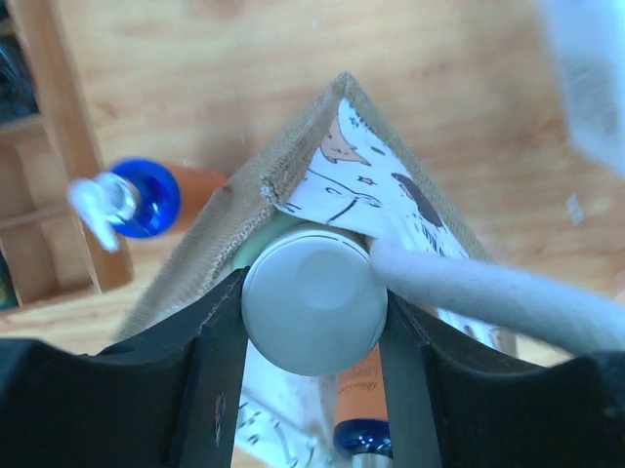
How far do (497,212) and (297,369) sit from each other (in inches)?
11.78

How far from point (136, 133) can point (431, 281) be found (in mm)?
366

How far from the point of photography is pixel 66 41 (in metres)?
0.387

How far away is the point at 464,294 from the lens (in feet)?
0.431

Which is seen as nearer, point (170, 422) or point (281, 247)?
point (170, 422)

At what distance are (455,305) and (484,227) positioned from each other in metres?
0.258

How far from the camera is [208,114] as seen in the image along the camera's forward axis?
1.247ft

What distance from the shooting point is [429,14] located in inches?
13.70

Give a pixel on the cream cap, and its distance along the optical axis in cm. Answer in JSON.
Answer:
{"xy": [314, 292], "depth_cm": 12.5}

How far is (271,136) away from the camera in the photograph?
37.6 centimetres

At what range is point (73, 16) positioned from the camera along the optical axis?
0.383m

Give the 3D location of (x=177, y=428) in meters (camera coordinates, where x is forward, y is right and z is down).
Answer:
(0.073, -0.027, 0.037)

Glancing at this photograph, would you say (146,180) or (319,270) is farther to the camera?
(146,180)

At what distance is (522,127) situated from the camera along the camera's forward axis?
1.149 ft

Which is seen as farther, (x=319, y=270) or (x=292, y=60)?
(x=292, y=60)

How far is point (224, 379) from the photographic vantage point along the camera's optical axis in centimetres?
10.6

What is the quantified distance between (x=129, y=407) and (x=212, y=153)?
35.5cm

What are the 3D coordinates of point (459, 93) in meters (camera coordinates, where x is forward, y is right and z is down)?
(0.353, 0.131, -0.135)
